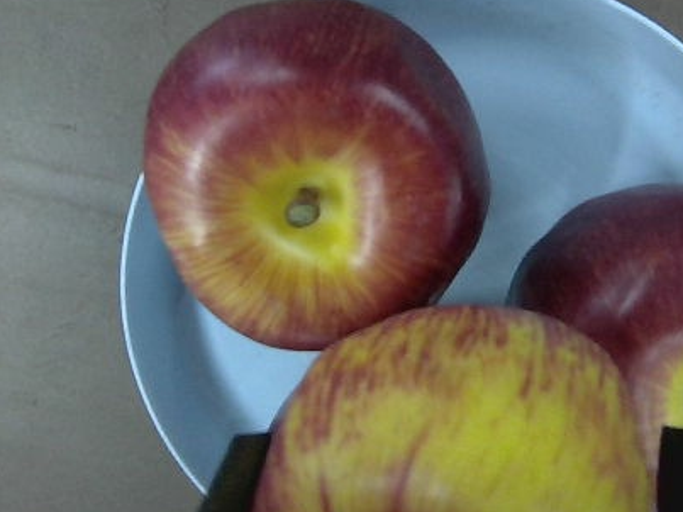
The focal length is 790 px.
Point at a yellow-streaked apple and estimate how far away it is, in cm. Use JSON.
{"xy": [456, 445], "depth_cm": 11.6}
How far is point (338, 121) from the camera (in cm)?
15.3
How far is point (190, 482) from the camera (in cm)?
13.1
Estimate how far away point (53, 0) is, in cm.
22.2
